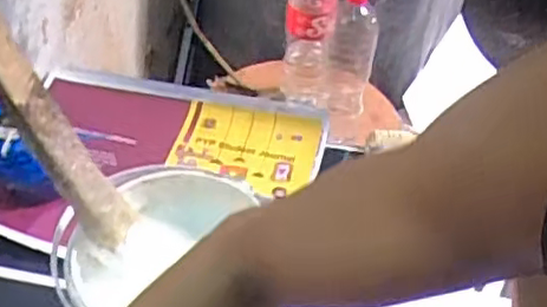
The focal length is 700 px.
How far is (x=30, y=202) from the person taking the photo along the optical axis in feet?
2.767

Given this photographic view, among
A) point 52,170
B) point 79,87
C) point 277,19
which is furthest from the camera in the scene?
point 277,19

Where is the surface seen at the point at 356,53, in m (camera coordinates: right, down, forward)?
(0.150, -0.181, 1.265)

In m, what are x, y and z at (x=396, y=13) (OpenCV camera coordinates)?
(0.279, -0.318, 1.581)

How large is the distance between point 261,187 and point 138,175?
266 mm

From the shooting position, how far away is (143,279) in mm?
704

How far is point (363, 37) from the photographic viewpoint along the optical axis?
4.063 ft

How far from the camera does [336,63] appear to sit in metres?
1.268

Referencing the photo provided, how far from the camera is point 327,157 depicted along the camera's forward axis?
952mm

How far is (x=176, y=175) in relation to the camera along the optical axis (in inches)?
25.89

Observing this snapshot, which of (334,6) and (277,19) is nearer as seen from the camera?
(334,6)

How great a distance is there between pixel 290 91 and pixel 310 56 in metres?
0.092

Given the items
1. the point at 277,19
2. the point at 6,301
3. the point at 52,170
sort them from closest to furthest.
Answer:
the point at 52,170, the point at 6,301, the point at 277,19

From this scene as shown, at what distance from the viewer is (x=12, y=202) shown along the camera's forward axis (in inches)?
32.84

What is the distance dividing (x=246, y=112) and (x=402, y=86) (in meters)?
0.919

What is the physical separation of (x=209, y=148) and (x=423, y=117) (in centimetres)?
105.1

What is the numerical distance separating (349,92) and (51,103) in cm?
81.5

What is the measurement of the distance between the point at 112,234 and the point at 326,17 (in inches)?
28.02

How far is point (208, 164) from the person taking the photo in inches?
36.36

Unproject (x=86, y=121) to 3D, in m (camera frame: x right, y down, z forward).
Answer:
(-0.273, -0.048, 1.046)

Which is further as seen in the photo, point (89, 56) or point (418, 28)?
point (418, 28)

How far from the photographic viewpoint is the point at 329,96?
1285 mm
